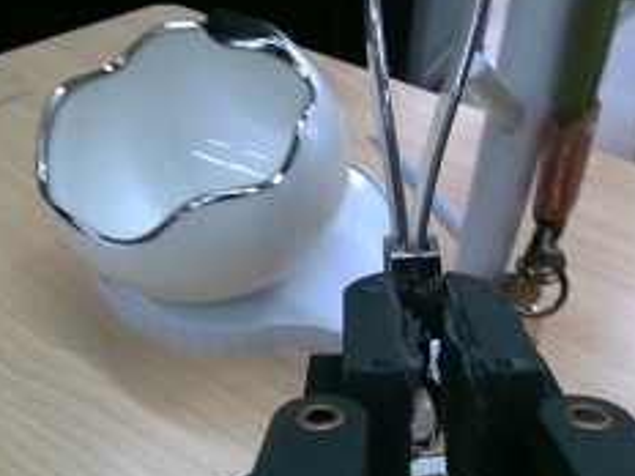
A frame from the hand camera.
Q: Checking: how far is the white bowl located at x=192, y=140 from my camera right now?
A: 12.2 in.
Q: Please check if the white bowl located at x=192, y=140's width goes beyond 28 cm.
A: No.
